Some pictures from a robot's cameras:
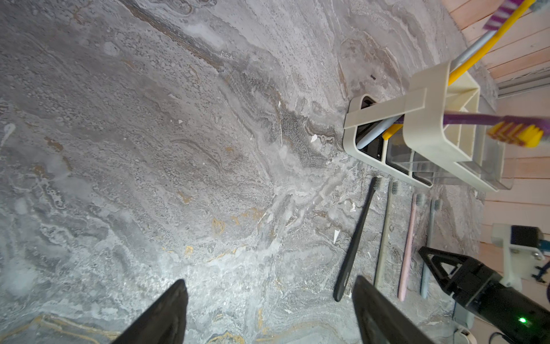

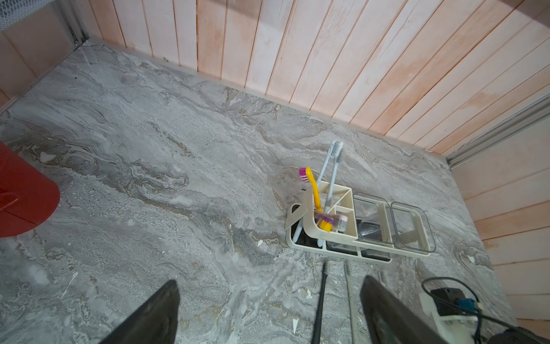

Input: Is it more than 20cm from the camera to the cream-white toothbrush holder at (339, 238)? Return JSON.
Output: {"result": true}
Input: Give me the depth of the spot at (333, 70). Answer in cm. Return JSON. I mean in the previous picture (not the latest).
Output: {"result_cm": 26.4}
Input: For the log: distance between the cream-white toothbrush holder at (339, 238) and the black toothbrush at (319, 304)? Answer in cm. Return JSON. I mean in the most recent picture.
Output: {"result_cm": 12.4}
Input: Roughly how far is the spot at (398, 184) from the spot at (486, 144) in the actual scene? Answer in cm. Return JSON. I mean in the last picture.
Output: {"result_cm": 34.4}
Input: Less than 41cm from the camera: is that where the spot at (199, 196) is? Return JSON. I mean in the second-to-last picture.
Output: {"result": true}
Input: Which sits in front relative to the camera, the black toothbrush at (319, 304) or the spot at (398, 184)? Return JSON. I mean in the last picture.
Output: {"result": "black toothbrush at (319, 304)"}
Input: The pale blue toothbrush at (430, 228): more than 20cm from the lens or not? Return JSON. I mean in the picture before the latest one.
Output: {"result": true}
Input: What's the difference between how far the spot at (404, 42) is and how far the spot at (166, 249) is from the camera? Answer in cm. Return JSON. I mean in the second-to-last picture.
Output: {"result_cm": 16.1}
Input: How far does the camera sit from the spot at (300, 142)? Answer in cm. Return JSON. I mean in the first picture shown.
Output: {"result_cm": 24.1}
